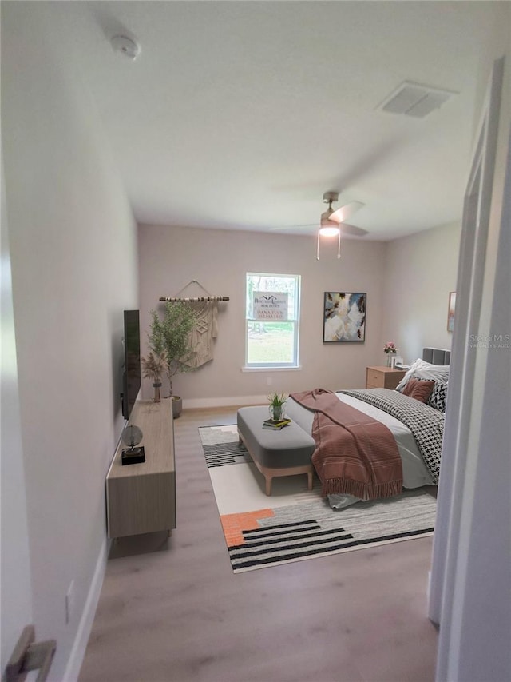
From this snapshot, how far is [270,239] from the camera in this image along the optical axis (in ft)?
16.0

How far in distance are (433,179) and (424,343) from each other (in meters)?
2.49

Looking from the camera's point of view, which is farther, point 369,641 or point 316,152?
point 316,152

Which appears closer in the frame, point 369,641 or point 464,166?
point 369,641

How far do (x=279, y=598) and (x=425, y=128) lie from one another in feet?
9.62

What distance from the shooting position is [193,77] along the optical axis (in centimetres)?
157

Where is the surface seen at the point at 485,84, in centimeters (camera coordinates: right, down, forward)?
(88, -98, 118)

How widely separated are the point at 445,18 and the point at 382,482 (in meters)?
2.71

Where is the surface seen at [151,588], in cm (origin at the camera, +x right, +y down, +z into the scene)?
(-57, 136, 170)

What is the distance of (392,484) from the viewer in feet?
8.13

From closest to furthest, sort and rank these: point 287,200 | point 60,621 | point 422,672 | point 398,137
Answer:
point 60,621 < point 422,672 < point 398,137 < point 287,200

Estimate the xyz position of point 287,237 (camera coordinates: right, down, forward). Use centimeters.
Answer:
(51, -165, 495)

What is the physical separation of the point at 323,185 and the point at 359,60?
57.8 inches

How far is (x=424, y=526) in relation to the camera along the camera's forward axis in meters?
2.22

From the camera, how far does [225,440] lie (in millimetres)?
3586

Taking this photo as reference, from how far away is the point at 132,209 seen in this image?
3.66 m

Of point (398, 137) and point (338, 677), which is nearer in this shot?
point (338, 677)

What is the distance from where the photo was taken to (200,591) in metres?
1.68

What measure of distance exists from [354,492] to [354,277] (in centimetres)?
380

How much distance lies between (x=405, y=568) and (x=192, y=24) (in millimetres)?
2989

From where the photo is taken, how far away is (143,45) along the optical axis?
1.39 m

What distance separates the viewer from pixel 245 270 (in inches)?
190

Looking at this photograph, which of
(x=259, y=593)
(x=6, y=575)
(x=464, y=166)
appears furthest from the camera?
(x=464, y=166)
